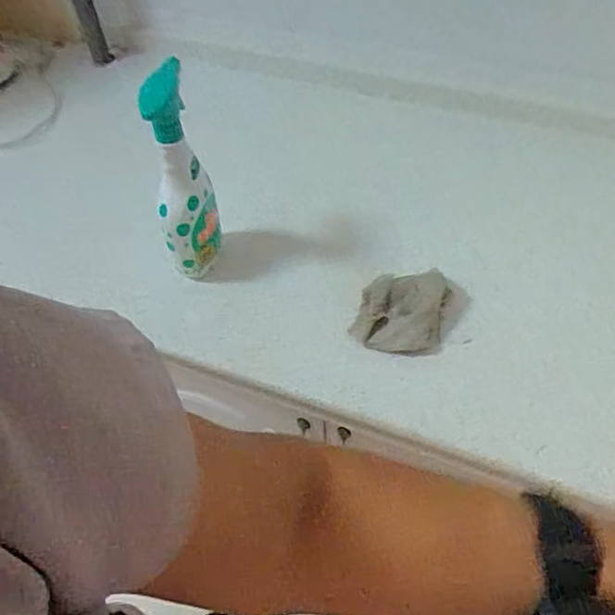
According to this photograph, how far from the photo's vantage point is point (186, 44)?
1031 millimetres

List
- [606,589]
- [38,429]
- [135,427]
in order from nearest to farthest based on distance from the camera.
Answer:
[38,429] < [135,427] < [606,589]

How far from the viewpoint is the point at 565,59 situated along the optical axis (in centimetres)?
87.5

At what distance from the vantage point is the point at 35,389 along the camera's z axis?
0.22 meters

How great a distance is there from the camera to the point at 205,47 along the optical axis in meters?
1.02

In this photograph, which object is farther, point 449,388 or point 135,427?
point 449,388

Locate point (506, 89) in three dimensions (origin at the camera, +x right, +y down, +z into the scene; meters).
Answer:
(0.307, -0.337, 0.925)

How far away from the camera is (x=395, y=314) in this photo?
0.68 metres

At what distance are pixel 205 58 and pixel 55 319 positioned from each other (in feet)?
3.03

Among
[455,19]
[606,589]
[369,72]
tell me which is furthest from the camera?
[369,72]

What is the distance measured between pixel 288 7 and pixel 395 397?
56.0 centimetres

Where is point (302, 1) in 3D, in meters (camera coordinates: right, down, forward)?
(-0.007, -0.413, 0.809)

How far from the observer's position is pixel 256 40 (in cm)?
95.2

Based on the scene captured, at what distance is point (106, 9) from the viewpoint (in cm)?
122.8

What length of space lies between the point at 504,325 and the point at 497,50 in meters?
0.44

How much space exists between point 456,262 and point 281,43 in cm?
46.7

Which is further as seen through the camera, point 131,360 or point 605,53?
point 605,53

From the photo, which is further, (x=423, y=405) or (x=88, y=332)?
(x=423, y=405)

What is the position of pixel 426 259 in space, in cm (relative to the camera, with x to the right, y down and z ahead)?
(14.9, -6.0, 74.9)

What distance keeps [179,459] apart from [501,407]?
0.49 m

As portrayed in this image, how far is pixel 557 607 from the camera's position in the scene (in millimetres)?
289

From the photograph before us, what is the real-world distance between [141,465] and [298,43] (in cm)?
82.7

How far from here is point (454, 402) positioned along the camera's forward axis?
66.5 cm
